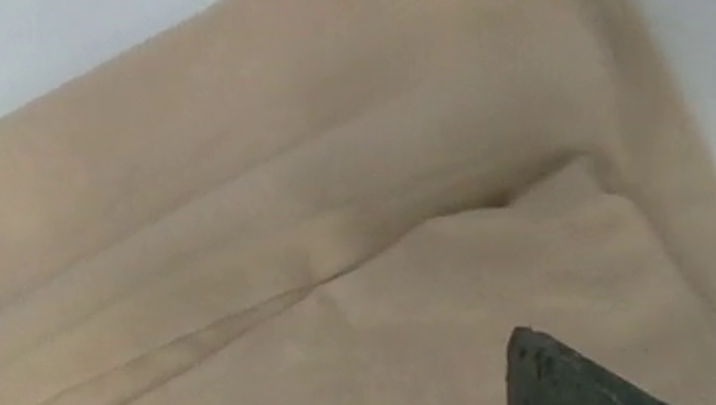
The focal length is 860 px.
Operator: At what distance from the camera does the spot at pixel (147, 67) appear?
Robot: 28.6 cm.
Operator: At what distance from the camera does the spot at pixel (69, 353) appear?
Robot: 28.1 cm.
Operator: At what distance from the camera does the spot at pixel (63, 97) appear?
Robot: 29.3 cm.
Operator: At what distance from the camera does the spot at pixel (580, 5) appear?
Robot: 25.5 cm.
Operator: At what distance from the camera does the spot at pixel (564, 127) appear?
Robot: 25.2 cm.
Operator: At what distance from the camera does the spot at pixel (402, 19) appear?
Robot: 26.7 cm.
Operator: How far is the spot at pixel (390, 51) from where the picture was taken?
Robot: 26.7 cm.
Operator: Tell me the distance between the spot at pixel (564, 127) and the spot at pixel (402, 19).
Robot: 5.9 cm.
